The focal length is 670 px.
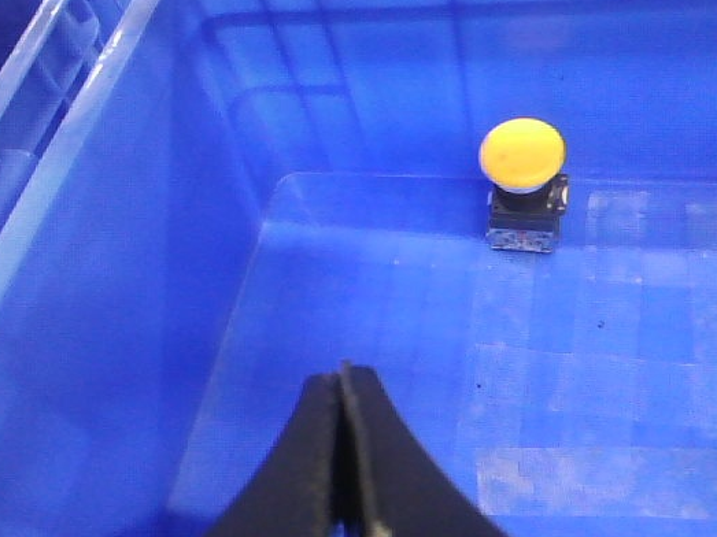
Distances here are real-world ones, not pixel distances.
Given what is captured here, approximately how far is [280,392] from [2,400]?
0.145 metres

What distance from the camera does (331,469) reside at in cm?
8.6

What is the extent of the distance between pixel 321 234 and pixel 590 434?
0.180 meters

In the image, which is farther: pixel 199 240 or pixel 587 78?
pixel 199 240

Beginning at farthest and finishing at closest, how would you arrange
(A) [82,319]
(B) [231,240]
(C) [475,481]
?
(B) [231,240], (C) [475,481], (A) [82,319]

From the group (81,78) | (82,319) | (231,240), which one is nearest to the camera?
(82,319)

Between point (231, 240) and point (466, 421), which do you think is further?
point (231, 240)

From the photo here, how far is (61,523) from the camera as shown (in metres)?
0.257

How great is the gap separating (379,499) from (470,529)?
1.1cm

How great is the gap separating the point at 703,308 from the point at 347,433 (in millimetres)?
281

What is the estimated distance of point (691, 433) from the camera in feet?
0.962

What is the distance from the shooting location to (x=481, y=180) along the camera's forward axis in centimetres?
39.0

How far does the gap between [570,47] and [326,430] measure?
253 millimetres

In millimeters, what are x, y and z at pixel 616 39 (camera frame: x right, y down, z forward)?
(109, -97, 286)

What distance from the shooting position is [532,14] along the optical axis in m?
0.283

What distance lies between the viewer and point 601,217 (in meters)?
0.360

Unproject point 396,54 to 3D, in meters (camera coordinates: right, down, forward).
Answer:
(0.018, -0.103, 0.318)

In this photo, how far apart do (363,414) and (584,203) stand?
0.300m

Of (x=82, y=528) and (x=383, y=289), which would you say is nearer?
(x=82, y=528)

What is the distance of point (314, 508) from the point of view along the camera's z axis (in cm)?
7.6

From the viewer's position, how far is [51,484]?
0.821 feet

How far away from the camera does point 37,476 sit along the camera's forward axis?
24.4 centimetres

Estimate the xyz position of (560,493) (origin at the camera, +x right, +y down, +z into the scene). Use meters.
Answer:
(0.083, 0.093, 0.287)
